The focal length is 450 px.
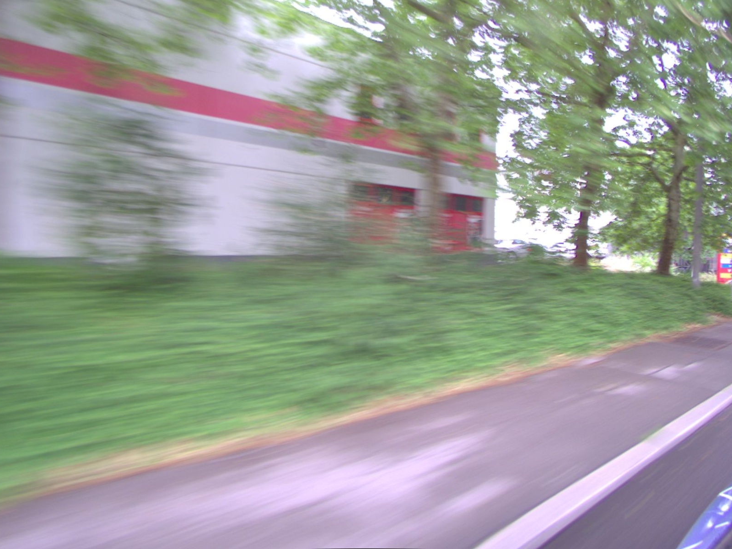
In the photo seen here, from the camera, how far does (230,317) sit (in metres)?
4.53

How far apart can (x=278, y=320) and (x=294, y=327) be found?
21 centimetres

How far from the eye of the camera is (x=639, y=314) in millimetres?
9445

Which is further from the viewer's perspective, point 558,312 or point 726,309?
point 726,309

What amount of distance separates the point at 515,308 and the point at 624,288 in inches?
214

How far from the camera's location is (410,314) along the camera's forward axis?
5.32 m

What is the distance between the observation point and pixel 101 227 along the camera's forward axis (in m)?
5.18

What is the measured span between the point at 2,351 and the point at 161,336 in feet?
3.73

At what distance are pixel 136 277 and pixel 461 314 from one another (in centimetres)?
429

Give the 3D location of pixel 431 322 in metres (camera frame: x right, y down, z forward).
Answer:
(0.78, 0.55, 5.39)

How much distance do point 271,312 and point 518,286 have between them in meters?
4.47

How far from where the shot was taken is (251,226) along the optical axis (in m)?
13.6

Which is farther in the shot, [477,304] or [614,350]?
[614,350]

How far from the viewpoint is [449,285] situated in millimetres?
6402

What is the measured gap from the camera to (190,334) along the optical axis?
416 cm

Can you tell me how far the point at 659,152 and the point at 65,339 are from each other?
23100 millimetres

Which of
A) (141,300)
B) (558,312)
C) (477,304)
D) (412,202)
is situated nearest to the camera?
(141,300)

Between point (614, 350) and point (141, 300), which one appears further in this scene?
point (614, 350)

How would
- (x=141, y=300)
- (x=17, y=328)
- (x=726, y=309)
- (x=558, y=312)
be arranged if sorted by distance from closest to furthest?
(x=17, y=328) < (x=141, y=300) < (x=558, y=312) < (x=726, y=309)

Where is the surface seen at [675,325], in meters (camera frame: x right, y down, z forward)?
(6.69, 1.06, 9.80)

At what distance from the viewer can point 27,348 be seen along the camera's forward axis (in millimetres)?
3205

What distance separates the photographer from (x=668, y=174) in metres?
21.7

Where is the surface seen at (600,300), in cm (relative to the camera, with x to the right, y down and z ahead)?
(448, 48, 864)
